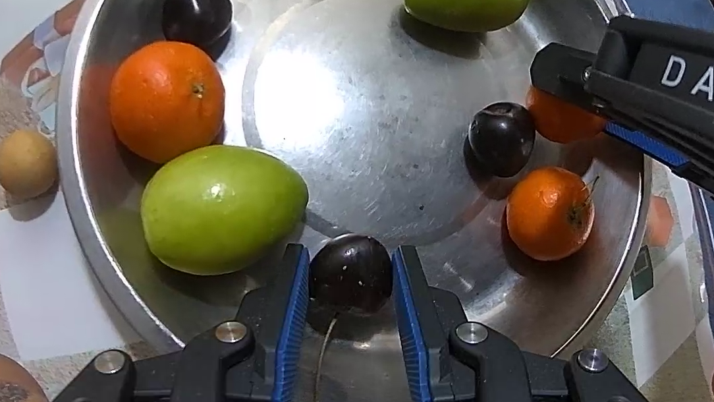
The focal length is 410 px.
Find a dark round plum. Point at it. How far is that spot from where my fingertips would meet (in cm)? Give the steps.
Where the fingertips would meet: at (344, 254), depth ≈ 13.1 cm
Dark round plum: at (351, 272), depth ≈ 11.2 cm
Ahead = object depth - fingertip depth = 11.2 - 13.1 = -1.9 cm
Right of the fingertips ≈ 0.2 cm
Down from the fingertips ≈ 0.1 cm
Distance = √(ahead² + right² + down²) = √((-1.9)² + 0.2² + 0.1²) = 1.9 cm
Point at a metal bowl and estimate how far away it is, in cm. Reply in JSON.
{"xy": [365, 97], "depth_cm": 16.0}
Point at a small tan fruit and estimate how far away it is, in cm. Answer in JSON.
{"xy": [26, 159], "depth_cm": 11.0}
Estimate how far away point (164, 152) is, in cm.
11.6
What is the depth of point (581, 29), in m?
0.167
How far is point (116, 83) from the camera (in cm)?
11.2
